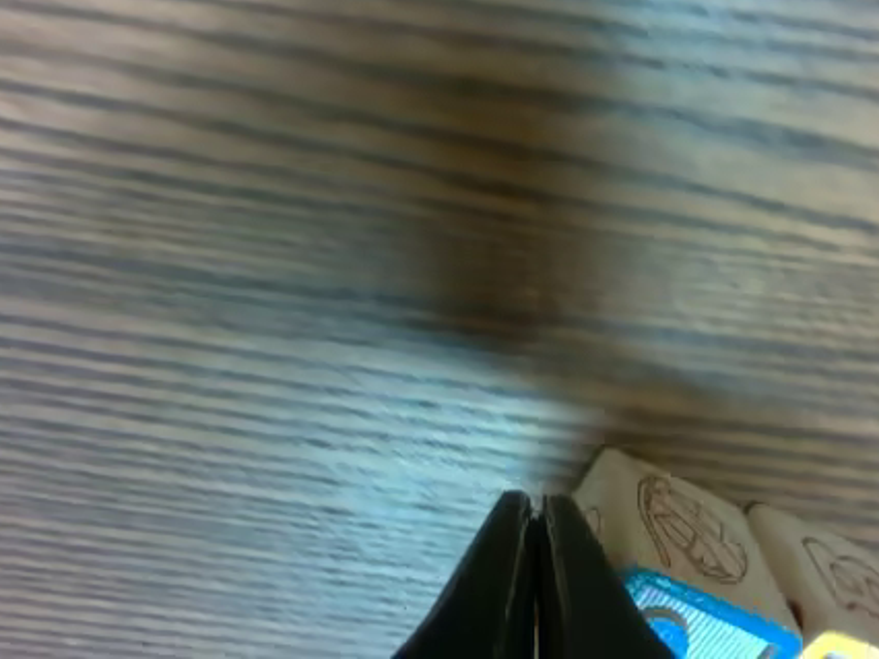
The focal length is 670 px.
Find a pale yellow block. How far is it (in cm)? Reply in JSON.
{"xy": [673, 531], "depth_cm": 10.4}
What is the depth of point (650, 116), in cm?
10.2
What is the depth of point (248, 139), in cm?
10.3
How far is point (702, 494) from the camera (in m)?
0.12
